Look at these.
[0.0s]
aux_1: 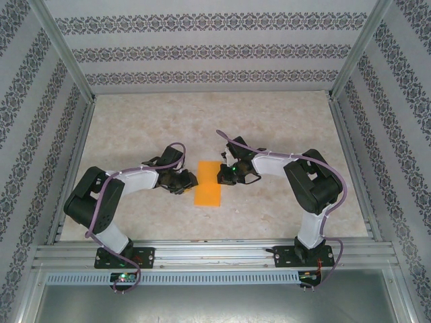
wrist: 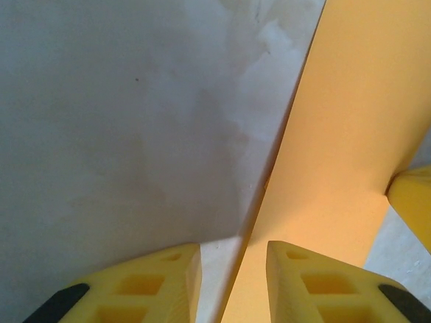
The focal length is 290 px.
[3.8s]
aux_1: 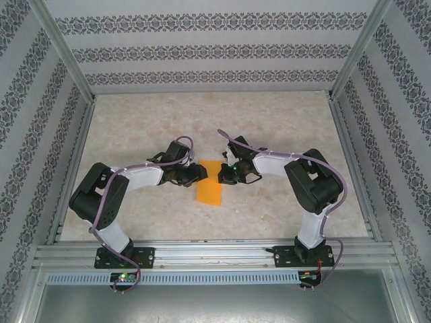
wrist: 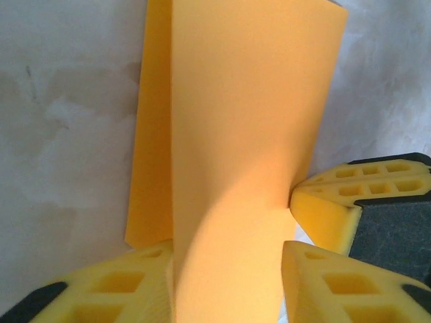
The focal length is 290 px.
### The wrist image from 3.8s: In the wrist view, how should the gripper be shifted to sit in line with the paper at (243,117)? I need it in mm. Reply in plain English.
Jog 4 mm to the right and 33 mm up.

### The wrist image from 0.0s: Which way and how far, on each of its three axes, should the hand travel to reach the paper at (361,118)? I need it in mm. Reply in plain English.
Estimate: 50 mm to the right, 33 mm up and 38 mm forward.

